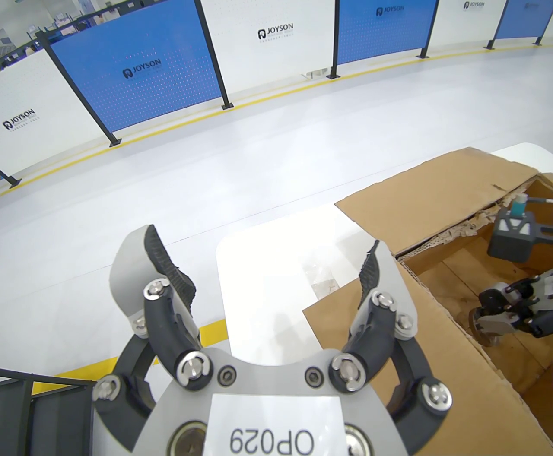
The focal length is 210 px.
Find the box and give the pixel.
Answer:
(436,203)

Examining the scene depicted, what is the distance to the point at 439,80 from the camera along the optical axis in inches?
86.51

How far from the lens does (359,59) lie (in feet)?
8.110

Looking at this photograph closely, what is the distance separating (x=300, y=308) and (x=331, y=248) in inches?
5.53

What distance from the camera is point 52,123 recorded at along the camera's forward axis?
6.754 feet

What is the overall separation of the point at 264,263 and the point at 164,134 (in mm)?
2506

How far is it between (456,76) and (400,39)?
32.48 inches

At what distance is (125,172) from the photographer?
1.939m

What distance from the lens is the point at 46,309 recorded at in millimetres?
1164

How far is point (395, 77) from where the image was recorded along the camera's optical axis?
2354 mm

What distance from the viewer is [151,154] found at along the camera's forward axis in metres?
2.077

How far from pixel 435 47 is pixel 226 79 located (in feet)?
9.598

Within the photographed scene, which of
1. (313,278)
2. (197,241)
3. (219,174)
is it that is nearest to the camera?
(313,278)

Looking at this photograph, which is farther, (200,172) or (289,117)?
(289,117)

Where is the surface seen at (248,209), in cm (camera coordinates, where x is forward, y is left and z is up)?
(142.0, 13.8, 16.2)

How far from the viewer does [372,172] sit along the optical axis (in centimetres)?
146.7

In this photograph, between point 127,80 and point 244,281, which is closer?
point 244,281

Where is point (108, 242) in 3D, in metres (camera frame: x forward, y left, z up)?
(1.423, 1.133, -0.064)
